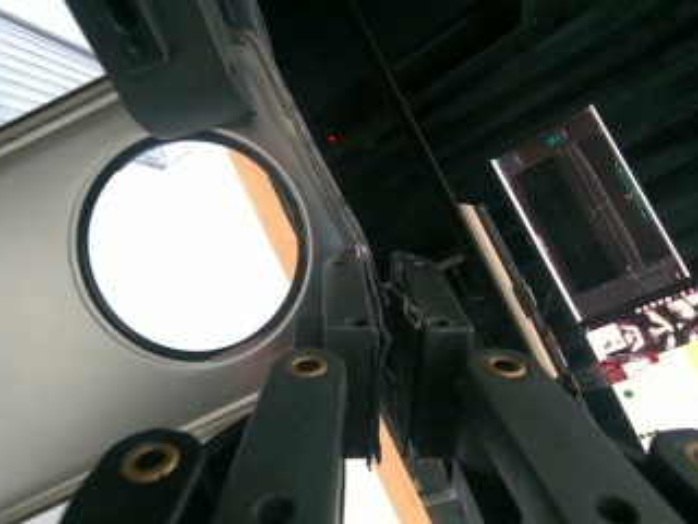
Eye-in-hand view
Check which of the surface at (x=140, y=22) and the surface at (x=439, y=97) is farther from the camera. surface at (x=439, y=97)
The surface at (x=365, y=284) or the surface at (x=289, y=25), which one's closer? surface at (x=365, y=284)
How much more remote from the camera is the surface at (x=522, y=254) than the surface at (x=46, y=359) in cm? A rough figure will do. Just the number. 161
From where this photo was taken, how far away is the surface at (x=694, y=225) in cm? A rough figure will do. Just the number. 165
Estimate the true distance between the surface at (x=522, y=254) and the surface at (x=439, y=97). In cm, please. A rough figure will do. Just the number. 76
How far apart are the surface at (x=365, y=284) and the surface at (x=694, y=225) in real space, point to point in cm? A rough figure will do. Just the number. 197
